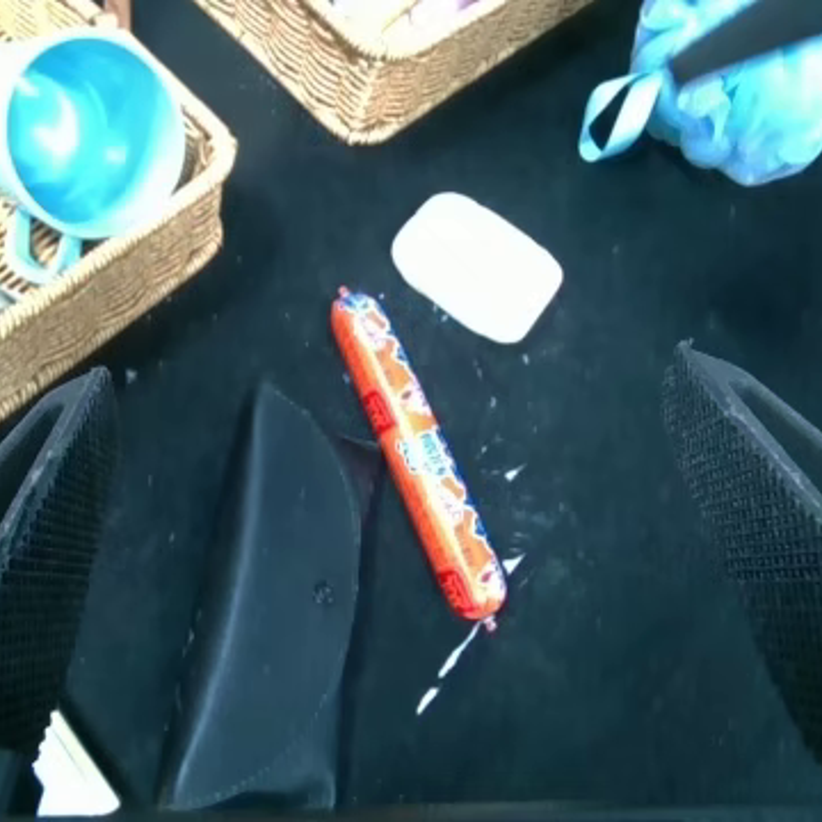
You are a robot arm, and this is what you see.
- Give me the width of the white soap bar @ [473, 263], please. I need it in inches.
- 3.5 in
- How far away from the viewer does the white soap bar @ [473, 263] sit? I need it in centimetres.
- 40.4 cm
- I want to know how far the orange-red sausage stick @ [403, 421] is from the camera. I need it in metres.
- 0.341 m
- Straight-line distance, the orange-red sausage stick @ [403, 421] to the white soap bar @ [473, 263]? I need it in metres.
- 0.115 m
